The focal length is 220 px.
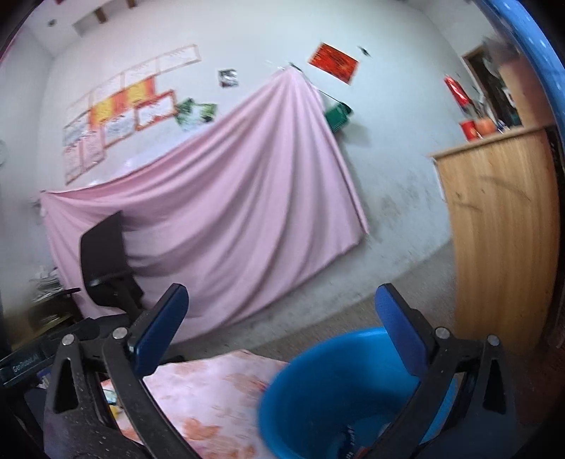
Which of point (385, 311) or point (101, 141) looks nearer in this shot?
point (385, 311)

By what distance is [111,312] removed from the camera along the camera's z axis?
87.4 centimetres

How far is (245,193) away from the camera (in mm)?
1083

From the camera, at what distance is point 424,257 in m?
1.35

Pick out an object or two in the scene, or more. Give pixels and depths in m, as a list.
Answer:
- bucket (317, 388): 0.310 m

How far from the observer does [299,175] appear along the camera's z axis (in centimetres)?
111.0

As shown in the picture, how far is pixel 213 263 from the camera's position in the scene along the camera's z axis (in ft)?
3.42

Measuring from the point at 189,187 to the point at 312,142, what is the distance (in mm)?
695

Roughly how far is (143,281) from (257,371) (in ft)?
3.10

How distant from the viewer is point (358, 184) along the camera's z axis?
4.082 ft

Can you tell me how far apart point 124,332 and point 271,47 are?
169.5cm

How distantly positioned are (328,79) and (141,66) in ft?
4.41

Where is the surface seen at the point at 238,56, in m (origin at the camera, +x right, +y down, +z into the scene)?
(-0.272, -1.130, 1.120)

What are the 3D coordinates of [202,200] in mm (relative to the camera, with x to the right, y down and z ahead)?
(-387, -124, 1049)

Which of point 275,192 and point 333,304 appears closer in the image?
point 275,192

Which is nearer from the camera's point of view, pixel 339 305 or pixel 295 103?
pixel 295 103

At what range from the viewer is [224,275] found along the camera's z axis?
41.40 inches

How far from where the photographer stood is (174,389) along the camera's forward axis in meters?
0.26
